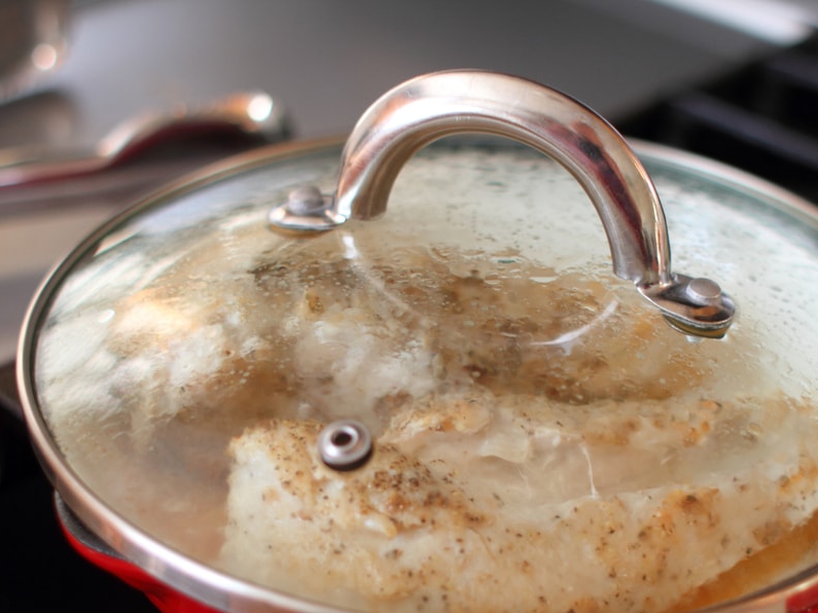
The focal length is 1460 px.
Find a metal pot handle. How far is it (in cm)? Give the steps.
Pixel: (537, 131)
Opposite edges: (359, 119), (734, 304)
Apparent size = √((734 - 359)² + (304 - 119)²) = 418 px
Real size ≈ 11.5 cm
Depth = focal length · real size / apparent size = 1460 · 11.5 / 418 = 40.2 cm
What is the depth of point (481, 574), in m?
0.36
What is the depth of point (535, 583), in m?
0.36
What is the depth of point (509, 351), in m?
0.40
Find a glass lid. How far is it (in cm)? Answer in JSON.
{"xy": [489, 385], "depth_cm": 39.0}
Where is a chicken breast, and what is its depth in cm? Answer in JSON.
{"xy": [534, 506], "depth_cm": 37.3}
